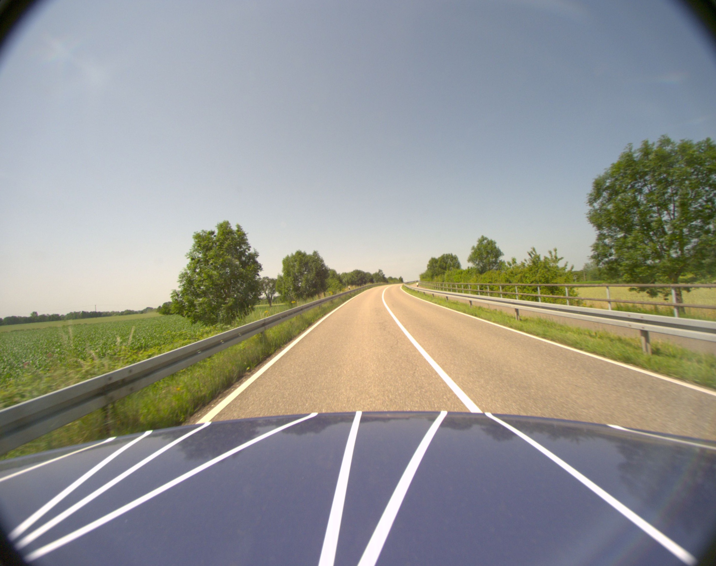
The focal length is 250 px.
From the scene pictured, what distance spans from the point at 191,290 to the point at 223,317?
2615 mm

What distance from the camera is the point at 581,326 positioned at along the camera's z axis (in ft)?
26.8

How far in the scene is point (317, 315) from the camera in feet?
40.6

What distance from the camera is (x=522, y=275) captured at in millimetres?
16165

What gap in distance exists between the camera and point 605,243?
33.6 ft

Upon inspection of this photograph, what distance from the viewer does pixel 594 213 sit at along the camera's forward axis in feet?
34.9

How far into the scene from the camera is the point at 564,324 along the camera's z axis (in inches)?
341

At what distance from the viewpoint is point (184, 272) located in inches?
489

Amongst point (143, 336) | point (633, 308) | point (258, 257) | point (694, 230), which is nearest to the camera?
point (694, 230)

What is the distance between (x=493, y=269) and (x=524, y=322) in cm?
1468

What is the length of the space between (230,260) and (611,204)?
16338mm

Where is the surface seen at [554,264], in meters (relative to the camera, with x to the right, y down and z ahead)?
(12.35, -1.34, 15.94)

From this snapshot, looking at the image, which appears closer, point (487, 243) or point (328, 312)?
point (328, 312)

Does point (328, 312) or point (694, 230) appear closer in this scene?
point (694, 230)

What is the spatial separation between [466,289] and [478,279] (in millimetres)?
3766

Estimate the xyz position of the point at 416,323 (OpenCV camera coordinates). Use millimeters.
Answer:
(2137, 1401, 9437)

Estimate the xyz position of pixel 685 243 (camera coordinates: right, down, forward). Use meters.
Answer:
(10.35, -1.34, 7.98)

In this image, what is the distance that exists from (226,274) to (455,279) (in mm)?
24338

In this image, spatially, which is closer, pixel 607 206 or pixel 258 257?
pixel 607 206

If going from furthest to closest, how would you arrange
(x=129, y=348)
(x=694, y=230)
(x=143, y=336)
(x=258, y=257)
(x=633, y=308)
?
(x=143, y=336) → (x=129, y=348) → (x=258, y=257) → (x=633, y=308) → (x=694, y=230)

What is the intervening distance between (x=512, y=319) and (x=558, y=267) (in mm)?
9857

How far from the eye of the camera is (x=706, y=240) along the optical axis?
7813 millimetres

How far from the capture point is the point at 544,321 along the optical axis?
8.43 metres
